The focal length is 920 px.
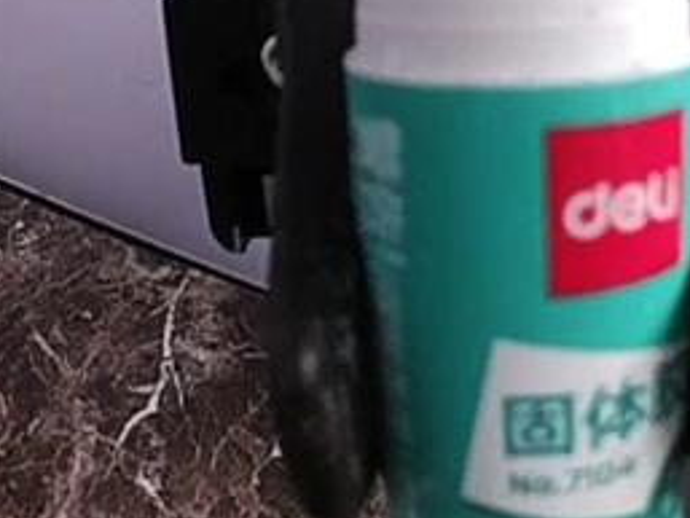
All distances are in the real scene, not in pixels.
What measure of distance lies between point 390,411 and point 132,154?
728 mm

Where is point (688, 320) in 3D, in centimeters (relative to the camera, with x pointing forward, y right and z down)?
(5.6, 2.2, 0.4)

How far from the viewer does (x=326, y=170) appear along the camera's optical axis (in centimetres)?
6.4

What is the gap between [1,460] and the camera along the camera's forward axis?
0.500 metres

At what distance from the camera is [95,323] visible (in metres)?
0.624

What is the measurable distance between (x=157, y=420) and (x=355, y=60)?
54.4 cm

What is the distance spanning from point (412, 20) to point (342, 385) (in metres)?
0.022

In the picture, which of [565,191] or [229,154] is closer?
[565,191]

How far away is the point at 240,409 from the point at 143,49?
29.5 cm

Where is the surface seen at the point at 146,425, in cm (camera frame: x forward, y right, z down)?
(56.6, -12.5, 10.4)

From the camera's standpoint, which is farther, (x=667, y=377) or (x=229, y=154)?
(x=229, y=154)

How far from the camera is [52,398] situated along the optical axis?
55.6 centimetres

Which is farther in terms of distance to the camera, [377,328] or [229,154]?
[229,154]

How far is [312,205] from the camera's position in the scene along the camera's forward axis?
63 millimetres

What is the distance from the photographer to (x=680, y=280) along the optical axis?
0.054 m

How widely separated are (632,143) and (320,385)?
0.024 meters

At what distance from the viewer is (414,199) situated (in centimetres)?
5.3

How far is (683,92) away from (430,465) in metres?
0.028

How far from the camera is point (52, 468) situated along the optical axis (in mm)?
510

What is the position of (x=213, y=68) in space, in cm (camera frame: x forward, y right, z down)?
(13.3, -2.0, -2.7)

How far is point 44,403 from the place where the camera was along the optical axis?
549 mm
